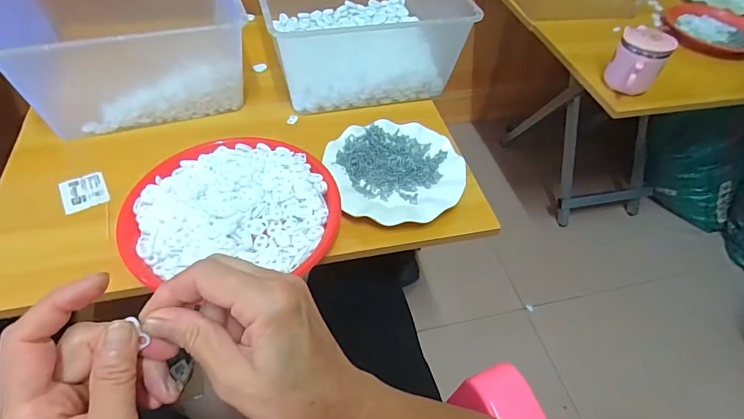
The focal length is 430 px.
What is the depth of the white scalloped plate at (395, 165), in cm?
56.7
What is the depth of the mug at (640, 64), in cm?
71.6
